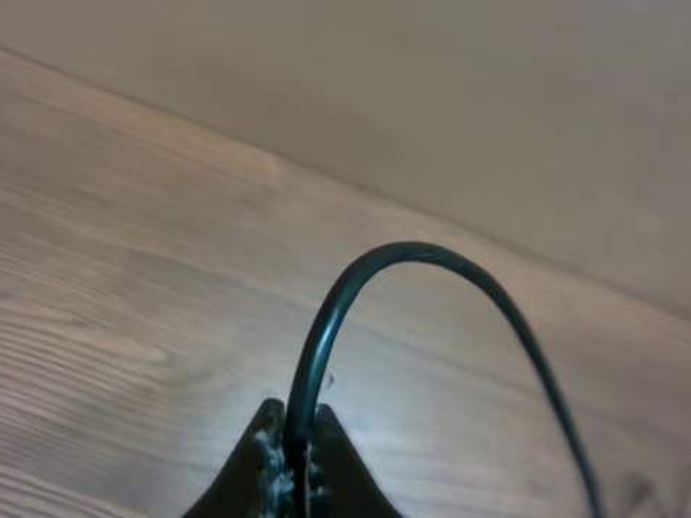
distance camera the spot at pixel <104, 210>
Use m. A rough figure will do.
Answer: The camera is 0.45 m from the spot at pixel <104, 210>.
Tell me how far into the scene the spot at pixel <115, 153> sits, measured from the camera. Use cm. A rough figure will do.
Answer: Its depth is about 48 cm.
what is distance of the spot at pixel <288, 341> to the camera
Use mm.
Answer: The depth is 443 mm.
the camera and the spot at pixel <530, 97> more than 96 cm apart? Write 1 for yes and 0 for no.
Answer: 0
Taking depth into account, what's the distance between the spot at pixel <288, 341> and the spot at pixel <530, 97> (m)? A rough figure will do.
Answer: Roughly 0.30 m.
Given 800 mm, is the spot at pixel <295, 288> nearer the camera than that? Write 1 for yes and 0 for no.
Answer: 1
